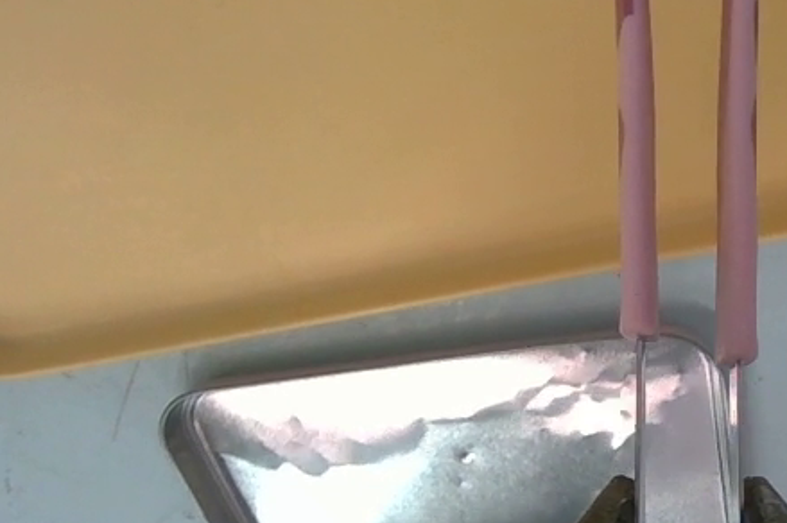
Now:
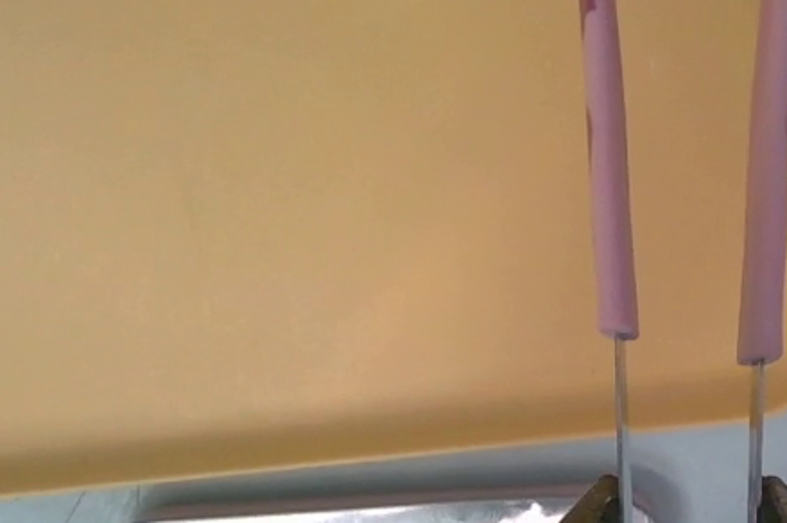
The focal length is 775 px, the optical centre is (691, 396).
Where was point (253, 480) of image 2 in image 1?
[297, 342]
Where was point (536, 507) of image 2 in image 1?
[582, 355]
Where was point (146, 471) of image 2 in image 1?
[191, 336]
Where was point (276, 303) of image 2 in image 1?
[294, 139]
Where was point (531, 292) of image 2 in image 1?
[558, 105]
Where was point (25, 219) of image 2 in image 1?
[31, 62]
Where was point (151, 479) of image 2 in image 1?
[194, 341]
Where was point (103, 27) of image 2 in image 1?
out of view
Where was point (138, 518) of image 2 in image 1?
[193, 387]
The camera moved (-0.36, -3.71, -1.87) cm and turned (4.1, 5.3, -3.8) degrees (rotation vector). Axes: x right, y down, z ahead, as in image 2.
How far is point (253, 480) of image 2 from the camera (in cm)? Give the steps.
In image 1: (297, 342)
Lens distortion: small
Corrected for the turn = (297, 342) rotated by (-4.1, -5.3, 3.8) degrees = (207, 366)
Shift in y = 366 - 480 = -114 px
Pixels from centre = 366 - 396 = -30 px
Depth = (focal length * move down - pixels from centre * move ahead) / shift = (775 * (-3.71) - (-30) * (-1.87)) / (-114) = (-2875.25 - 56.1) / (-114) = -2931.35 / (-114) = 25.7 cm
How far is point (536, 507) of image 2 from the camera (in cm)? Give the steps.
In image 1: (582, 355)
Lens distortion: small
Corrected for the turn = (582, 355) rotated by (-4.1, -5.3, 3.8) degrees = (509, 401)
Shift in y = 401 - 507 = -106 px
Pixels from centre = 401 - 396 = 5 px
Depth = (focal length * move down - pixels from centre * move ahead) / shift = (775 * (-3.71) - 5 * (-1.87)) / (-106) = (-2875.25 - (-9.35)) / (-106) = -2865.9 / (-106) = 27.0 cm
